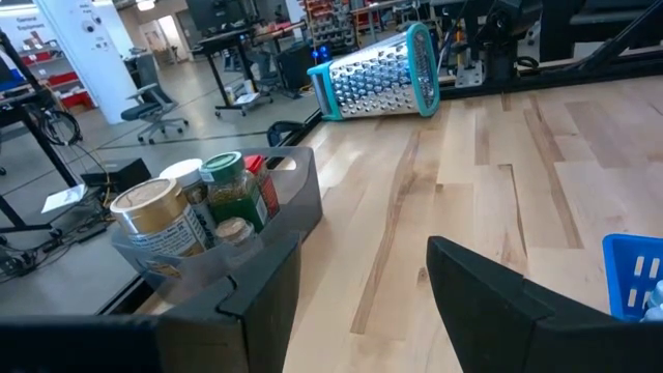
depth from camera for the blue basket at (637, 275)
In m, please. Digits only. 0.21
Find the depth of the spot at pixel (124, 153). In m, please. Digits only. 4.01
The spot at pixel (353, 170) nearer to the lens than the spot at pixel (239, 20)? Yes
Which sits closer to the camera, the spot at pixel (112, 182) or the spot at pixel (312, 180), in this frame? spot at pixel (312, 180)
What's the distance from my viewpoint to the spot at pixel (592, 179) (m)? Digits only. 0.35
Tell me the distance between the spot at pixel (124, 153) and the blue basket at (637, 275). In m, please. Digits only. 4.69
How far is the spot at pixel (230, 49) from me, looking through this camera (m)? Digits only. 4.10
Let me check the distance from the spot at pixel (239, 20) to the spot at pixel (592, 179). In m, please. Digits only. 4.07
